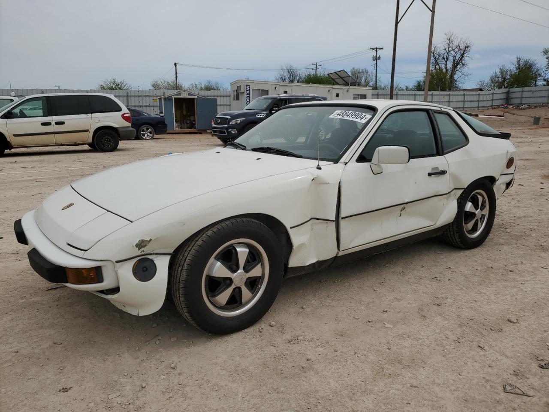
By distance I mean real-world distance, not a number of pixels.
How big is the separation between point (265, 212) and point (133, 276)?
2.87 ft

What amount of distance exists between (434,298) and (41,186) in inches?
257

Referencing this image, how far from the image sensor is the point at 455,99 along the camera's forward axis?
4050 centimetres

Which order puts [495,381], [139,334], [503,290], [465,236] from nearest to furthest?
[495,381]
[139,334]
[503,290]
[465,236]

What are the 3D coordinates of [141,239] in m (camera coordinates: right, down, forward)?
(-0.71, 0.18, 2.33)

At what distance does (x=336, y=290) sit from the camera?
3.43 meters

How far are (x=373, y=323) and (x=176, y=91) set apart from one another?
25030mm

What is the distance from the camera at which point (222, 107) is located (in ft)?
92.7

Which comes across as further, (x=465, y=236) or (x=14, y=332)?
(x=465, y=236)

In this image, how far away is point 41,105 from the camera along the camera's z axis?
11.8 meters

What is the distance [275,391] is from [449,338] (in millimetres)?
1216

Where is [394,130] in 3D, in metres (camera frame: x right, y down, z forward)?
(1.00, -0.63, 3.62)

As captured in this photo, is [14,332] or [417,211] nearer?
[14,332]

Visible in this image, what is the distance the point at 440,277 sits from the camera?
12.1 ft

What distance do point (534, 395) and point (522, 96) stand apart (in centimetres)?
4782

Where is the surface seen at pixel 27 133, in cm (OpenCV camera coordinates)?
(-661, -193, 1166)

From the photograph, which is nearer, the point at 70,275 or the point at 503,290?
the point at 70,275

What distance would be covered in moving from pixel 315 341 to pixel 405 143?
1875 mm

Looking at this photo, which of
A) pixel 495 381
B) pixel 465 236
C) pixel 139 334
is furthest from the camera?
pixel 465 236

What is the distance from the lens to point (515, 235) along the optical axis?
480 cm

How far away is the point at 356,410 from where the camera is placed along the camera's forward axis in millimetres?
2107

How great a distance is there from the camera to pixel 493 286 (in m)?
3.53

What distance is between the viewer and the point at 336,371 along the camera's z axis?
242cm
